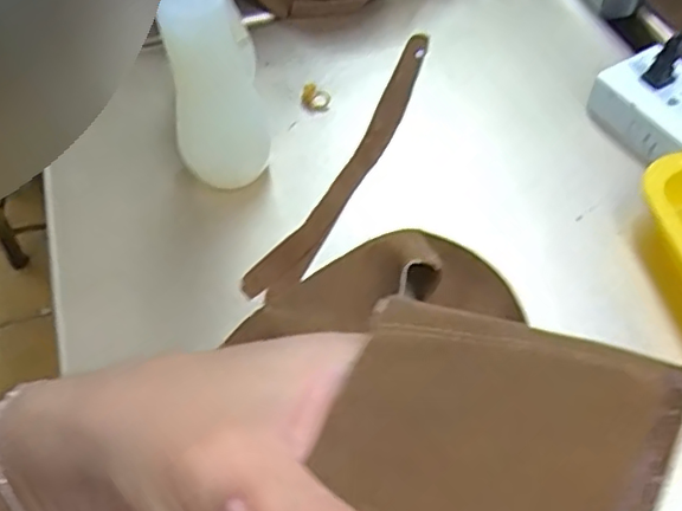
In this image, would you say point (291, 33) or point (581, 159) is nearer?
point (581, 159)

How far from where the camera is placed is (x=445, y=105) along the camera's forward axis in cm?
59.4

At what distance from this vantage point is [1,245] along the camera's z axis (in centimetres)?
140.8

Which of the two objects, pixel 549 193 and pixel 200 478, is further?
pixel 549 193

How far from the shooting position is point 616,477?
0.507 ft

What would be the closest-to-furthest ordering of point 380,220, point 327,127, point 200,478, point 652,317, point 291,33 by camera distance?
point 200,478, point 652,317, point 380,220, point 327,127, point 291,33

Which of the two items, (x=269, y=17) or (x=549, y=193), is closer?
(x=549, y=193)

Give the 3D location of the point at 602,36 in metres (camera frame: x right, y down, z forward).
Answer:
(0.243, -0.205, 0.635)

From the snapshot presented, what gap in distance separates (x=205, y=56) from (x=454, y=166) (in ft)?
0.703

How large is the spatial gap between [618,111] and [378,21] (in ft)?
0.820

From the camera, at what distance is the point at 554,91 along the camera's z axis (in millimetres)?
598

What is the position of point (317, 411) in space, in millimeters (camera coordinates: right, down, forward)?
(-5, 37, 162)

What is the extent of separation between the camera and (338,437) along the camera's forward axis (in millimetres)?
159

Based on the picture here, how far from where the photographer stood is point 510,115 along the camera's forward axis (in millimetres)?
584

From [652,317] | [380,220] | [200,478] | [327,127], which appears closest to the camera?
[200,478]

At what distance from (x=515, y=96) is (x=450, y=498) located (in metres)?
0.500

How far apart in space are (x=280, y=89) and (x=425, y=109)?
13.4cm

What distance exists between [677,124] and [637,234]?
0.325ft

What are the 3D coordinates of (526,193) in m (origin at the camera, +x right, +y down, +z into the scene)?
(0.144, -0.048, 0.532)

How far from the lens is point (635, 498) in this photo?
15.2 cm

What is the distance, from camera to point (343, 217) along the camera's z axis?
52.6cm

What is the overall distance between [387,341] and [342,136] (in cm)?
42.5

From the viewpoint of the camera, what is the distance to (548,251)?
0.504m
